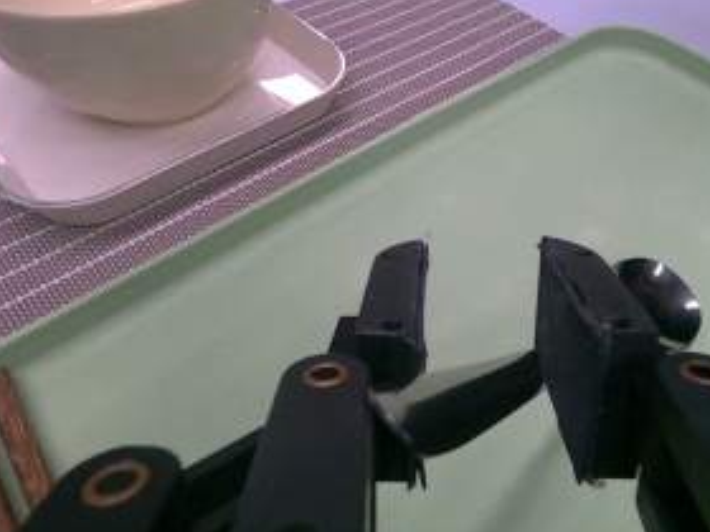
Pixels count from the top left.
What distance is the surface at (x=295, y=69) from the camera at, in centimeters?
28.0 cm.
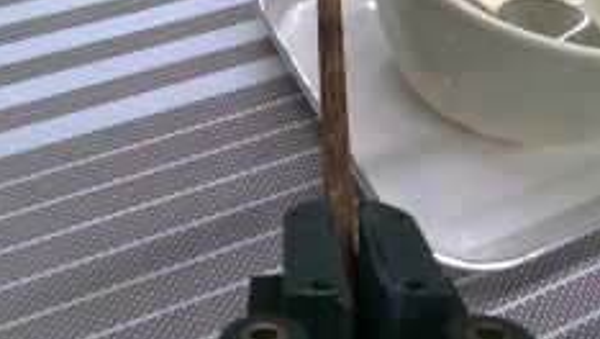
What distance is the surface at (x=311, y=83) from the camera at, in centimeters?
21.5 cm.
